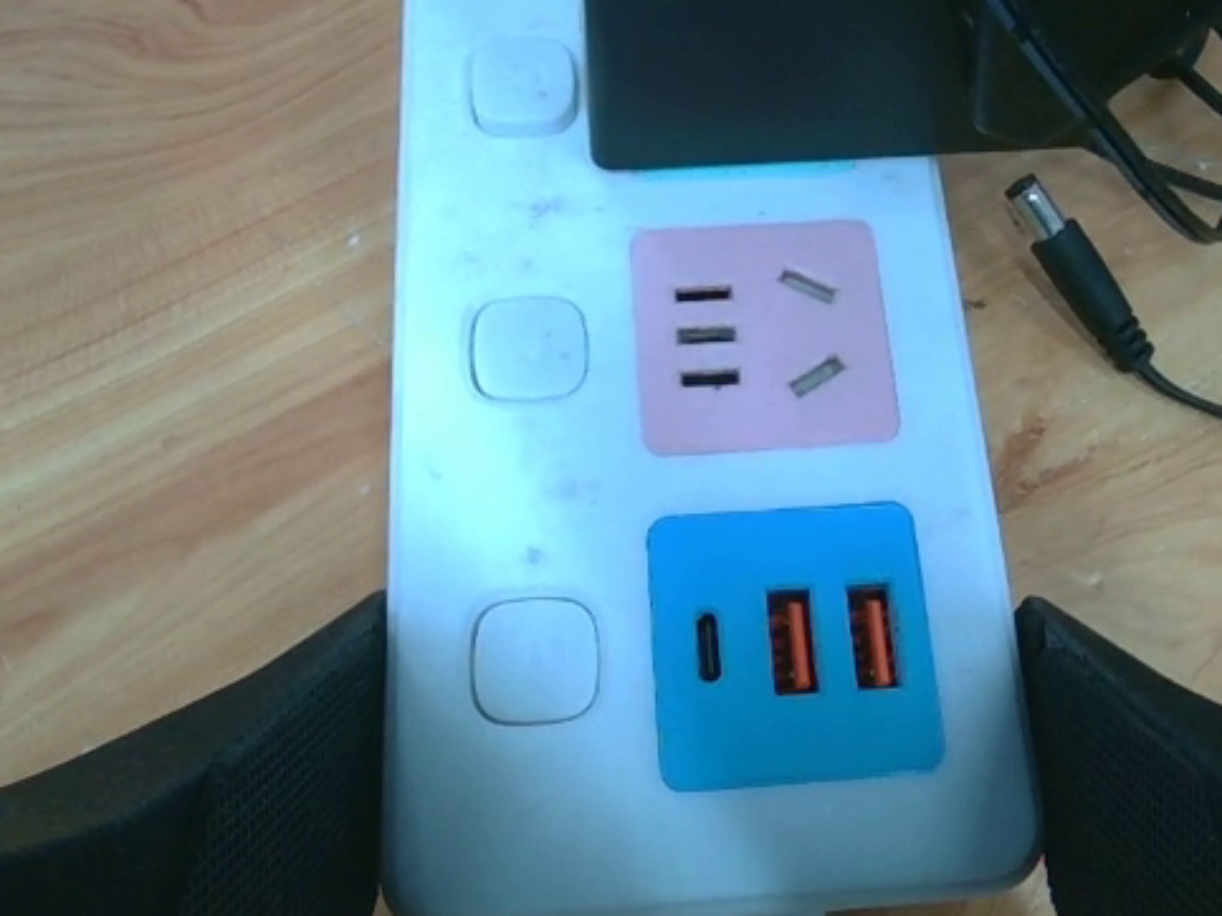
- Tell me the width of the blue USB block in the real world.
A) 1.8 cm
B) 3.3 cm
- B)
- Tell me the width of the pink outlet in the real world.
A) 15.4 cm
B) 3.3 cm
C) 33.3 cm
D) 7.1 cm
- B)
- Tell me how far into the scene the white power strip sits, measured from the camera.
A) 61.1 cm
B) 12.8 cm
C) 133.4 cm
D) 28.0 cm
- B)
- i need the depth for the blue USB block
A) 13.2 cm
B) 26.1 cm
C) 3.4 cm
D) 6.7 cm
- A)
